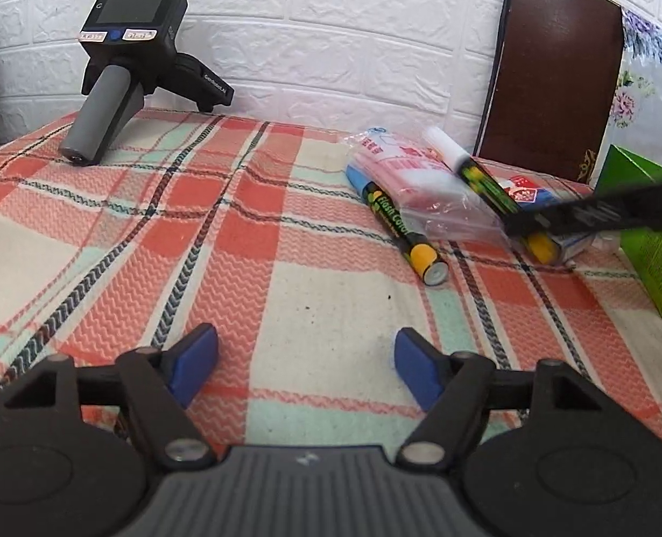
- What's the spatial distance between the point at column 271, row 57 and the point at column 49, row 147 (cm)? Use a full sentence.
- Taking depth into account, the point at column 271, row 57 and the point at column 49, row 147 are 25.2 centimetres apart.
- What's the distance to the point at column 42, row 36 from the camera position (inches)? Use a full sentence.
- The point at column 42, row 36 sits 13.7 inches from the camera.
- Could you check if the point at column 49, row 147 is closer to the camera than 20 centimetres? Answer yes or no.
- no
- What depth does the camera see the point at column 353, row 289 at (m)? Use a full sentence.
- From the lens, the point at column 353, row 289 is about 0.191 metres away.
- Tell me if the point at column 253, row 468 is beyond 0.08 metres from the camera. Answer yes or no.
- no
